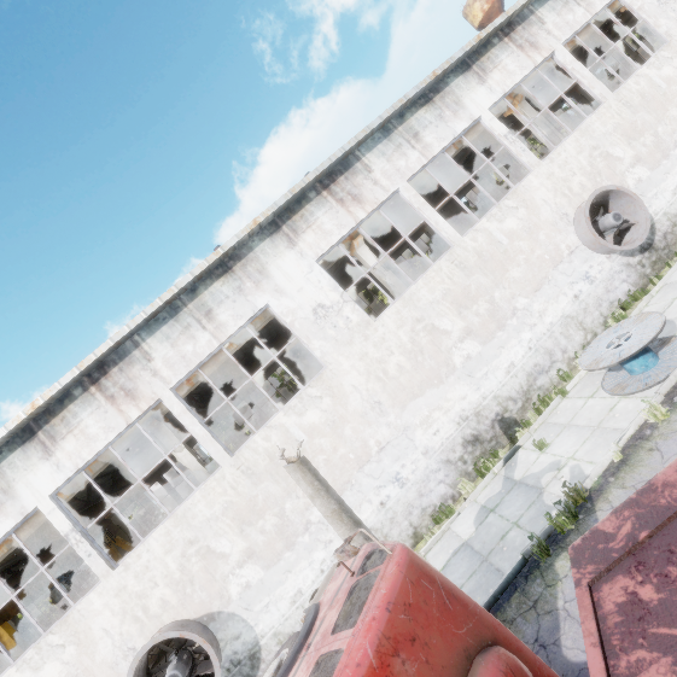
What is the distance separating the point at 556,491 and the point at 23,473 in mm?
13258

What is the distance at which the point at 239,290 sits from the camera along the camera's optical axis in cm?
1153

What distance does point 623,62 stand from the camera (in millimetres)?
35174

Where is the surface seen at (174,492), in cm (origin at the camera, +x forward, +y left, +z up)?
(2721, 1175, -1101)

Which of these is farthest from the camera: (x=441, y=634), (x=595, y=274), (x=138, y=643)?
(x=595, y=274)

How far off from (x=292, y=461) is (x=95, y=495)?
26154 mm

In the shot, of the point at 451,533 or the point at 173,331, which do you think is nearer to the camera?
the point at 451,533

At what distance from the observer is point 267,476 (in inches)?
425

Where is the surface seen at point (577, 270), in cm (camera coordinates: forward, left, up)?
(1288, -780, 222)

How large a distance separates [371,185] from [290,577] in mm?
11879

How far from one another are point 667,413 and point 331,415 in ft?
24.9

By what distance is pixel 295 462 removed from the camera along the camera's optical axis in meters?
6.29

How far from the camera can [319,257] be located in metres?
12.0

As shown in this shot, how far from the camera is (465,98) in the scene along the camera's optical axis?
44.1ft

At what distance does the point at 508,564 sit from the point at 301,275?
8.84 m

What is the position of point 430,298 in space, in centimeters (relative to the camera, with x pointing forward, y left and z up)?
(1216, -284, 125)

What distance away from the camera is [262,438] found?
10.9 metres

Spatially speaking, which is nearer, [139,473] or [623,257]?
[623,257]

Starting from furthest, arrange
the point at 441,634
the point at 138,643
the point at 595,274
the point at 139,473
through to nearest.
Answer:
the point at 139,473, the point at 595,274, the point at 138,643, the point at 441,634

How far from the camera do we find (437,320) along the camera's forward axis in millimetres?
12076

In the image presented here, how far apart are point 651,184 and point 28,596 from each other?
2857 cm

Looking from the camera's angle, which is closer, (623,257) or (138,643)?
(138,643)

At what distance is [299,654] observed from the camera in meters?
4.76
